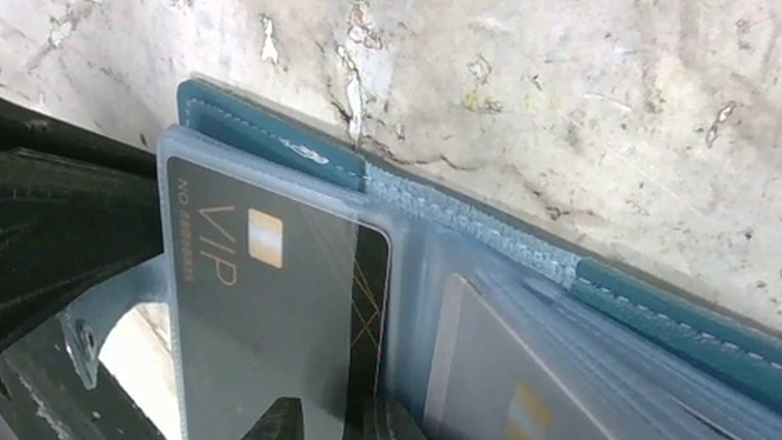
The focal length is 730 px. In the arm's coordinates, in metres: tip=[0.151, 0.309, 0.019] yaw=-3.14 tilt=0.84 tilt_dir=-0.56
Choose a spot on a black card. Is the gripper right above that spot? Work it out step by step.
Black card: at (265, 310)
Going straight down, the gripper lands at: (340, 410)
Gap right in the picture ≈ -0.018 m
Gap up in the picture ≈ 0.018 m
Picture right, in the arm's axes = (cos(yaw), sin(yaw)) = (cos(-3.14), sin(-3.14)) = (-1.000, -0.002)
Picture up, in the arm's axes = (-sin(yaw), cos(yaw)) = (0.002, -1.000)
Move = gap right · picture right + gap up · picture up = -0.018 · (-1.000, -0.002) + 0.018 · (0.002, -1.000) = (0.018, -0.018) m
Target = tip + move = (0.151, 0.309) + (0.018, -0.018) = (0.169, 0.291) m
Distance to move = √(0.018² + (-0.018)²) = 0.025 m
Lined up (within 0.02 m)? 0.025 ≥ 0.02, so no
